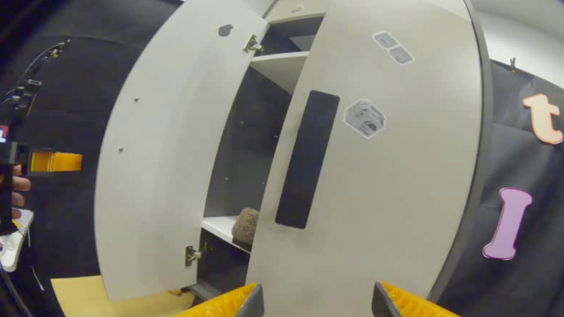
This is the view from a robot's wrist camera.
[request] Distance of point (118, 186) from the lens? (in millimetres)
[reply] I'd say 332 millimetres.
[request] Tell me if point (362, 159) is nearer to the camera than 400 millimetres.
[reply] Yes.
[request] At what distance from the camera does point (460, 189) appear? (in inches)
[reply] Somewhere near 8.7 inches.
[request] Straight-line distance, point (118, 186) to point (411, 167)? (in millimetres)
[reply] 458 millimetres or so.
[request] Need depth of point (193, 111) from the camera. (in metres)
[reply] About 0.436 metres from the camera.
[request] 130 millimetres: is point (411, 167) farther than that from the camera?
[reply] Yes.
